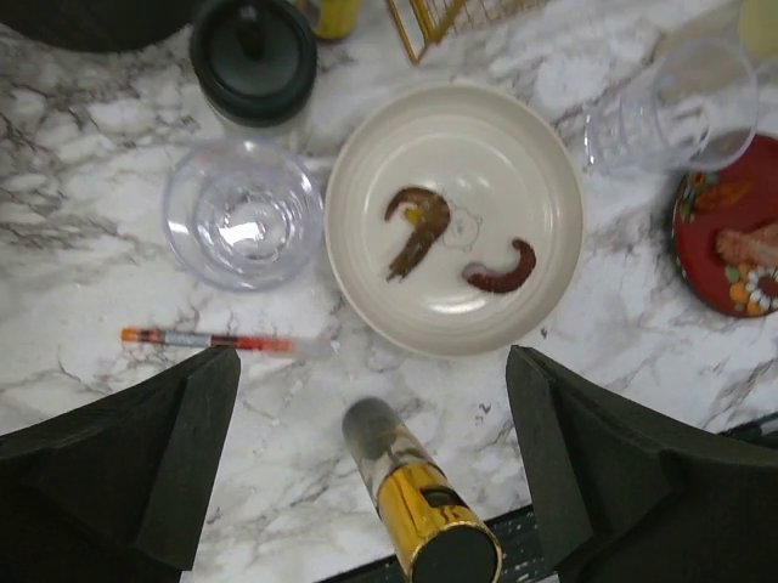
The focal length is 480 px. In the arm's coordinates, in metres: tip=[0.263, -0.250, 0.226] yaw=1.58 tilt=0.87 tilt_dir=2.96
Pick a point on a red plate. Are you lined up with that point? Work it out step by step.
Red plate: pixel (725, 218)
Going straight down, the gripper lands at: (321, 315)
Offset right in the image ≈ 0.351 m
Offset up in the image ≈ 0.081 m
Image right, in the arm's axes = (cos(yaw), sin(yaw)) = (cos(1.58), sin(1.58)) = (-0.009, 1.000)
Image up, in the arm's axes = (-sin(yaw), cos(yaw)) = (-1.000, -0.009)
Move = offset right × image right + offset up × image up = 0.351 × (-0.009, 1.000) + 0.081 × (-1.000, -0.009) = (-0.084, 0.350) m
Goal = tip + move = (0.263, -0.250) + (-0.084, 0.350) = (0.179, 0.100) m
Distance to move = √((-0.084)² + 0.350²) = 0.360 m
Lined up (within 0.02 m)? 0.360 ≥ 0.02, so no
